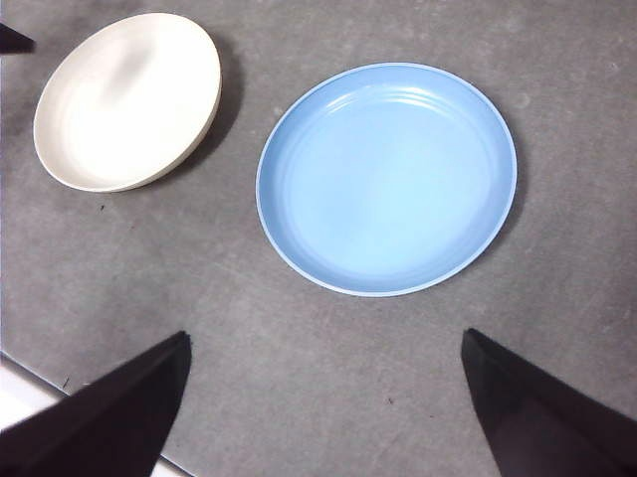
<question>How far should you strafe to line up with the blue plate at pixel (385, 176), in metres?</question>
<answer>About 0.049 m right.</answer>
<question>In the wrist-mounted camera's picture, how far above or below the tool's aim does the white plate at pixel (126, 106) appear, in metres?</question>
<answer>Estimate: 0.031 m up.</answer>
<question>My fingers vs the white plate at pixel (126, 106): how far apart, left to right, in metres?</question>
<answer>About 0.198 m left, I think.</answer>
